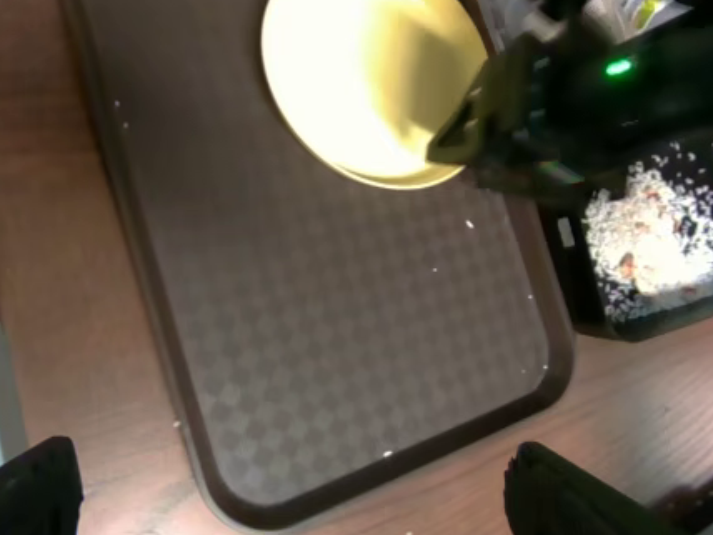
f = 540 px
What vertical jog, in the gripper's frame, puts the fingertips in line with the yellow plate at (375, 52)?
4.4 cm up
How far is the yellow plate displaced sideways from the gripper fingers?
5.9 cm to the right
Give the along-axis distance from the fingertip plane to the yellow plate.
about 36.4 cm
